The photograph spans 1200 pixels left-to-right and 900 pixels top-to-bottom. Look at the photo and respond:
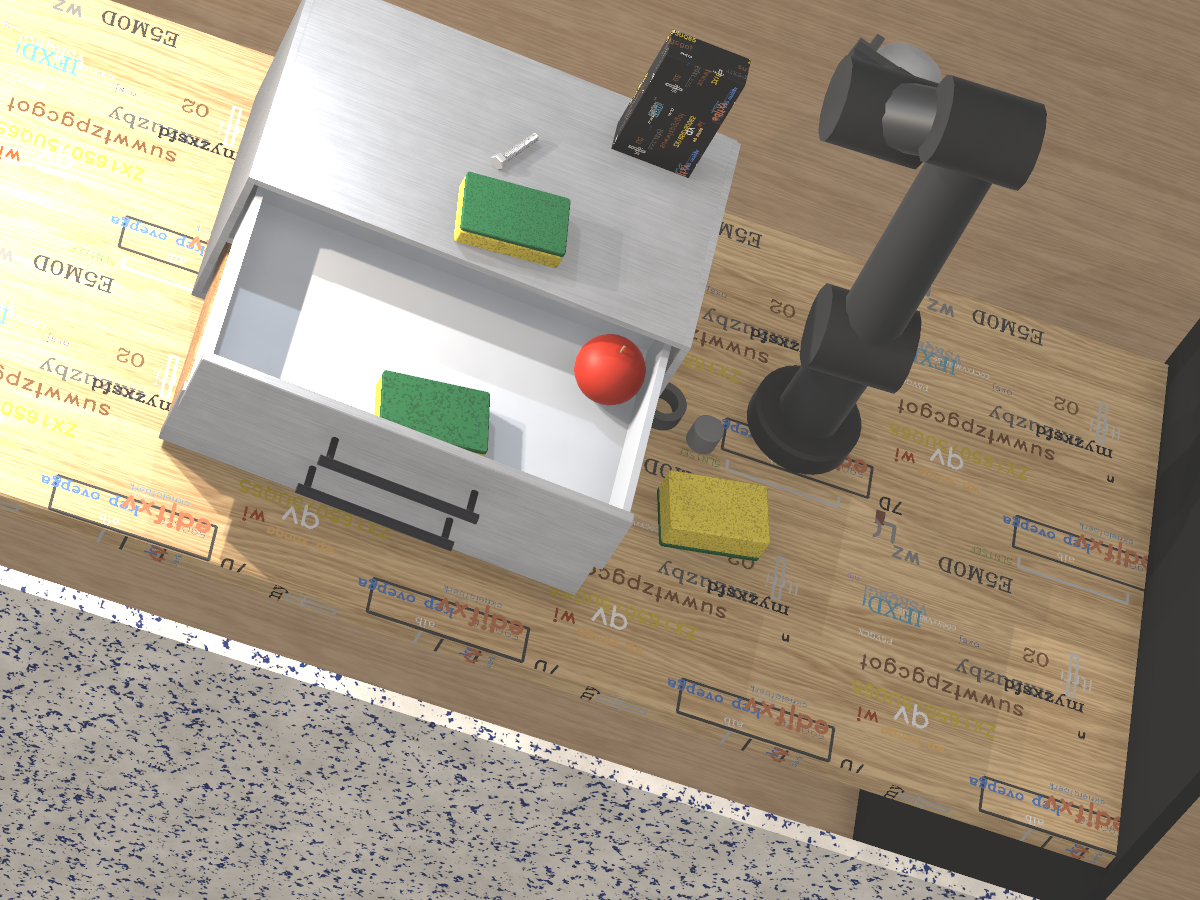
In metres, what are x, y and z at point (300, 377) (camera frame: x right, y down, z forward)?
(-0.302, -0.073, 5.081)

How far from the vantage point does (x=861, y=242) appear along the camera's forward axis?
6793 mm

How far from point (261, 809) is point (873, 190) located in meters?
2.055

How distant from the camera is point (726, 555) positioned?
17.340 feet

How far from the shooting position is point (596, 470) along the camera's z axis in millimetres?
5144

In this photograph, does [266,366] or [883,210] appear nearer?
[266,366]

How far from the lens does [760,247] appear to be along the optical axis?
217.54 inches

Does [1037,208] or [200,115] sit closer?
[200,115]

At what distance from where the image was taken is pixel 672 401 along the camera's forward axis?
211.12 inches

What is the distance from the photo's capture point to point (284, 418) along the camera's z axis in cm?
498.9

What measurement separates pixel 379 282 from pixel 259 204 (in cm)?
16.8

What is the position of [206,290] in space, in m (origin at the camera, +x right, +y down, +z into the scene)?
(-0.409, -0.166, 5.234)

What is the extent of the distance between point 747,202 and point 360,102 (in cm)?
166.3

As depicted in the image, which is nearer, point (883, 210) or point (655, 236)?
point (655, 236)

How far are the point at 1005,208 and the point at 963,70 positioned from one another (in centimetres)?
23.1

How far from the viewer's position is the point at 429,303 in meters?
5.185

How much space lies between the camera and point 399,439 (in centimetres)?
497.7

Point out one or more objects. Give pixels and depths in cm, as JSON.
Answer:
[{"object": "bolt", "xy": [513, 151], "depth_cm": 517.8}]
